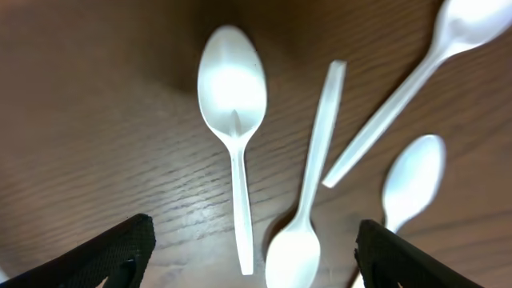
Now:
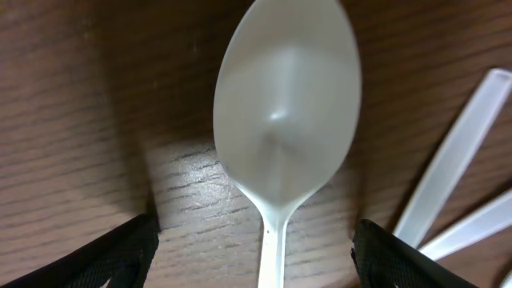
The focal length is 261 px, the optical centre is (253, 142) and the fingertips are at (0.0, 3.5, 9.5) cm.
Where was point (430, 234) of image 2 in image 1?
[328, 164]
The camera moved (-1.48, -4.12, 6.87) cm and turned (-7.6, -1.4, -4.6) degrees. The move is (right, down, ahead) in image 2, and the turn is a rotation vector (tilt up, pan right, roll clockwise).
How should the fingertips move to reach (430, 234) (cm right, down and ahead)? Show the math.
Same point in image 1: (328, 164)
Lens distortion: small
With the camera's turn undone = (328, 164) rotated by (7.6, 1.4, 4.6) degrees = (334, 136)
Disparity in y = 136 − 234 = -98 px
Pixels from centre = 136 − 142 = -6 px
Depth = (focal length × move down − pixels from centre × move ahead) ÷ disparity = (261 × (-4.12) − (-6) × 6.87) ÷ (-98) = (-1075.32 − (-41.22)) ÷ (-98) = -1034.1 ÷ (-98) = 10.6 cm
Right of the camera = (x − centre x) × depth ÷ focal length = (430 − 253) × 10.6 ÷ 261 = 7.2 cm
Down from the camera = (y − centre y) × depth ÷ focal length = (234 − 142) × 10.6 ÷ 261 = 3.7 cm
From the fingertips = (right, down, depth) − fingertips = (7.2, 3.7, 10.6) − (0.0, 3.5, 9.5) = (7.2, 0.2, 1.1) cm
Would closing now pinch that exact spot? no
